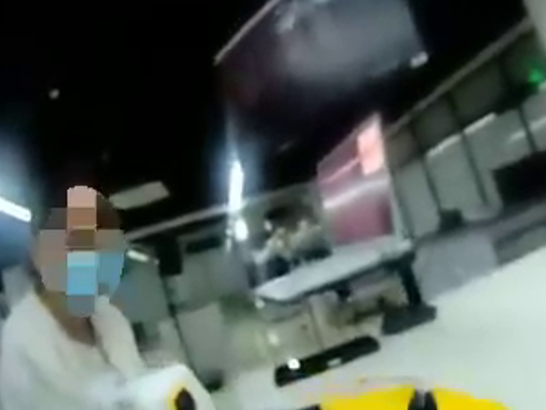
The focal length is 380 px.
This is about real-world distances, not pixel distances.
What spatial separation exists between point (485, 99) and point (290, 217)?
8.746ft

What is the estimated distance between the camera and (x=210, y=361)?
3.797 m

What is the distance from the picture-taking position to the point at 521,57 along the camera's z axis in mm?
3088

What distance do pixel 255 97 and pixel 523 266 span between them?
74.4 centimetres

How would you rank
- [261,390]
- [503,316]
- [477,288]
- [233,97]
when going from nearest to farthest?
[503,316], [261,390], [477,288], [233,97]

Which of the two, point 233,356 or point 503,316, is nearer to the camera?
point 503,316

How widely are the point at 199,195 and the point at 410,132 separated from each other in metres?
2.893

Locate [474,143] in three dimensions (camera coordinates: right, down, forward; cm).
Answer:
(226.5, -73.4, 394.2)

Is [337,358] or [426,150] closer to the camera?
[337,358]

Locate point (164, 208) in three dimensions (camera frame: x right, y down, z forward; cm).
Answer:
(-134.5, 4.0, 460.5)

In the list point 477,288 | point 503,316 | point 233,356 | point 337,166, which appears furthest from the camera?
point 233,356

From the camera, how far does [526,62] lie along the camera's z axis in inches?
119.47

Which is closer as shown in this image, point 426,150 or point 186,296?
point 186,296

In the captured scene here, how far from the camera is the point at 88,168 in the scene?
4.077m

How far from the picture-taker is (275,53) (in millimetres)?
864

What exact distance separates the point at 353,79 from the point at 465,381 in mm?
569

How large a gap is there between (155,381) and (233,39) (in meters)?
0.940

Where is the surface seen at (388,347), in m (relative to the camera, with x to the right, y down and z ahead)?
(0.164, 0.216, 0.535)

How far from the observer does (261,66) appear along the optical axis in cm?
91.0

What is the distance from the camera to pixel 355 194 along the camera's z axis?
797 mm

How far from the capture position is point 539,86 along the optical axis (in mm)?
2969

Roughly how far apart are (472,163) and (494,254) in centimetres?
237.6

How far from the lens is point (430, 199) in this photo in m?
4.775
